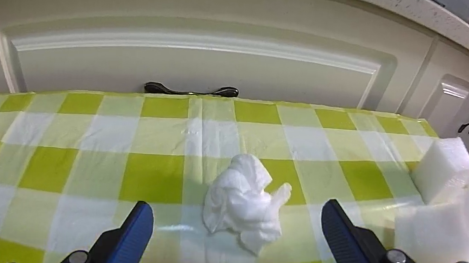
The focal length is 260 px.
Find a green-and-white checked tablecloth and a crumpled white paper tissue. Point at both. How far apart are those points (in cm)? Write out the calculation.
Green-and-white checked tablecloth: at (38, 164), depth ≈ 21.2 cm
Crumpled white paper tissue: at (243, 212), depth ≈ 17.4 cm
Difference in the image plane ≈ 20.8 cm
Depth difference = 21.2 - 17.4 = 3.8 cm
Distance = √(difference in the image plane² + depth difference²) = √(20.8² + 3.8²) = 21.1 cm
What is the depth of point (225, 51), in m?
0.323
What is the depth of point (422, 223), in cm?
18.1
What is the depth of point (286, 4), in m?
0.280
